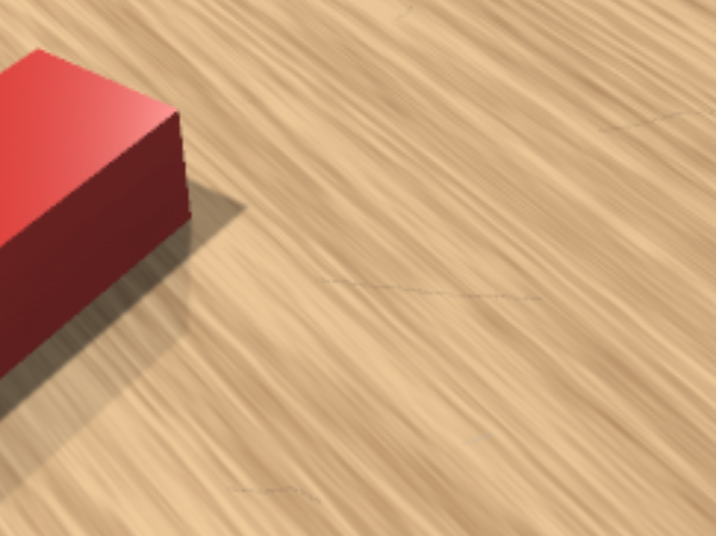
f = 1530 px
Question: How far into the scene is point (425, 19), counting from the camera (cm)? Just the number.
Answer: 30.4

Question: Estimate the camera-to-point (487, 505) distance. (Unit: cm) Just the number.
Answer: 21.4

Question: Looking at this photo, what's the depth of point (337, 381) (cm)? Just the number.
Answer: 23.2

